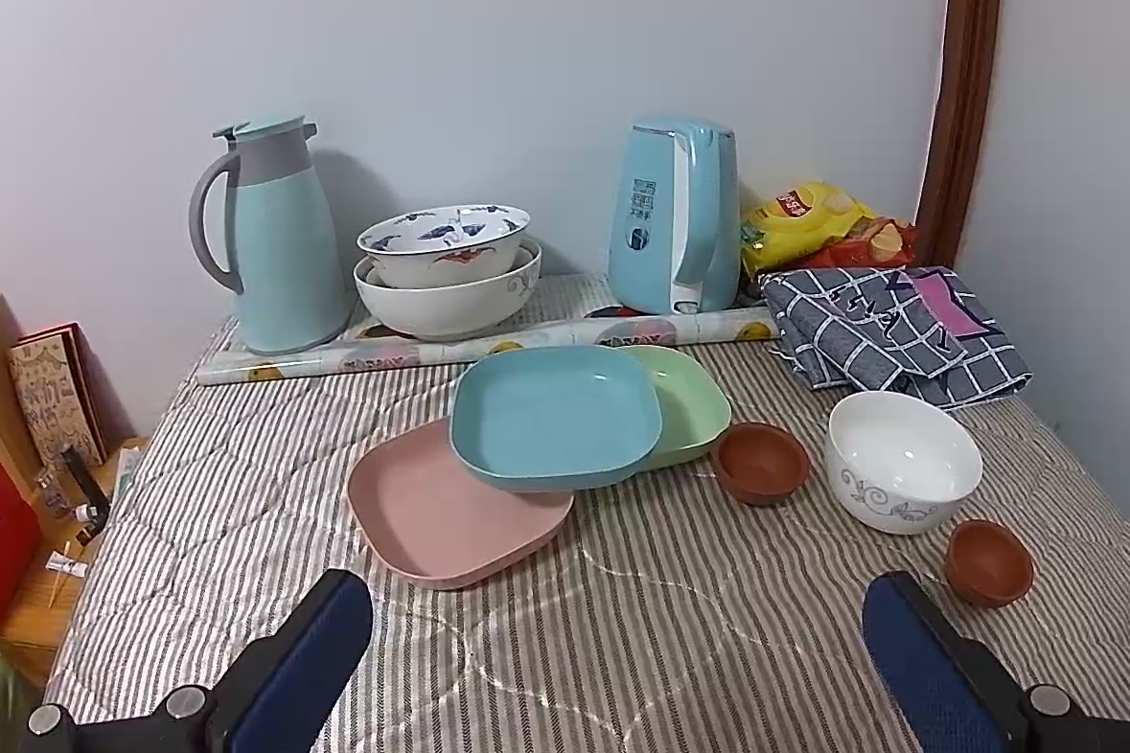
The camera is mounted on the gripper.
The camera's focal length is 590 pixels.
**In a pixel editor, which arrow, right or left, would you hold to drag a marker placed on the light blue thermos jug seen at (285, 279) over to the blue kettle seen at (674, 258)?
A. left B. right**
B.

**To check whether a tray fits between them, you run a ruler from the blue kettle toward the light blue thermos jug. Which way in the picture does it point, left or right?
A. right B. left**
B.

